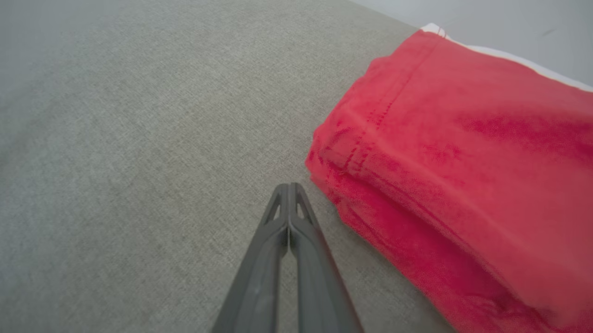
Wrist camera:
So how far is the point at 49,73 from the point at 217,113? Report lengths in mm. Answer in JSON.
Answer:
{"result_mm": 184}
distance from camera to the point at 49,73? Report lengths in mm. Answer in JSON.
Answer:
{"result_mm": 193}
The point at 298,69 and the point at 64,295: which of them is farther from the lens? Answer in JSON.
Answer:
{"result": "point at 298,69"}
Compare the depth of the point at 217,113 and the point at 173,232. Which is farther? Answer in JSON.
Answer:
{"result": "point at 217,113"}
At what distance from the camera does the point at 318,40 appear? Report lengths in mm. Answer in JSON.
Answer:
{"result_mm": 195}
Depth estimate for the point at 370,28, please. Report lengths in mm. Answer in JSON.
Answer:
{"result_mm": 207}
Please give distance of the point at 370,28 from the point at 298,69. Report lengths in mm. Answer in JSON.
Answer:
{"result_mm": 94}
